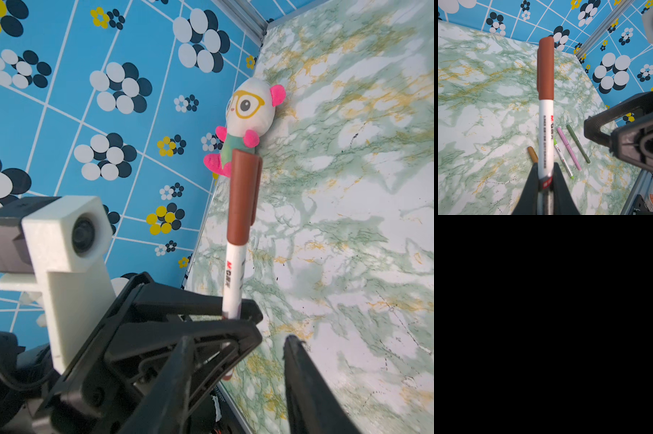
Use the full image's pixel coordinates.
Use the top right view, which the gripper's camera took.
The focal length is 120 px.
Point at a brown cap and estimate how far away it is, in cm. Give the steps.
Location: (546, 68)
Edge pixels: (545, 37), (545, 99)
Size in pixels = 99 - 37 = 62 px
Actual size ~ 4.1 cm
Depth = focal length * actual size / size in pixels = 120 * 4.1 / 62 = 7.9 cm
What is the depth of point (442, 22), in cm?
37.0
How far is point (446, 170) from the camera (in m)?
0.219
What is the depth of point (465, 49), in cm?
36.6
